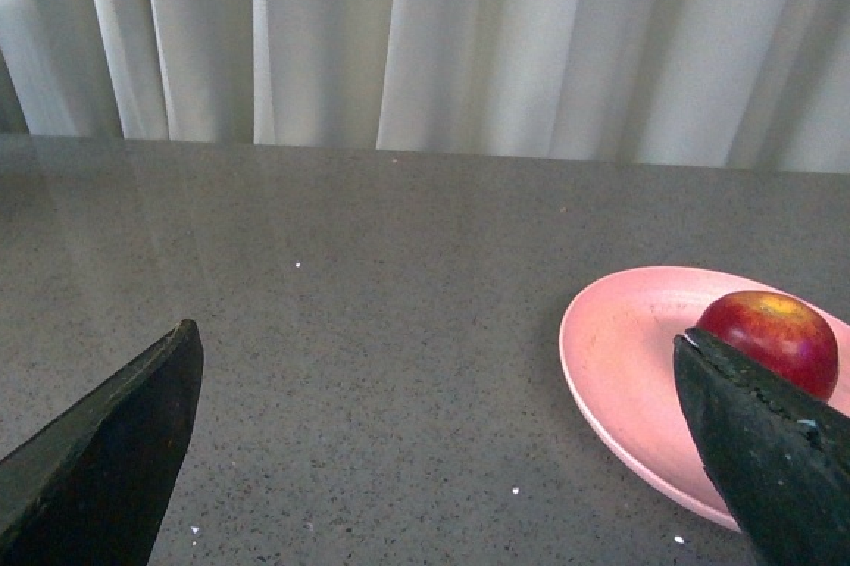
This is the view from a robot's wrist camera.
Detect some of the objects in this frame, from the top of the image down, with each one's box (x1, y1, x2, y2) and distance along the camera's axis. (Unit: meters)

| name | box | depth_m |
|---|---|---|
| pink plate | [560, 266, 850, 529] | 0.443 |
| red apple | [696, 290, 838, 401] | 0.348 |

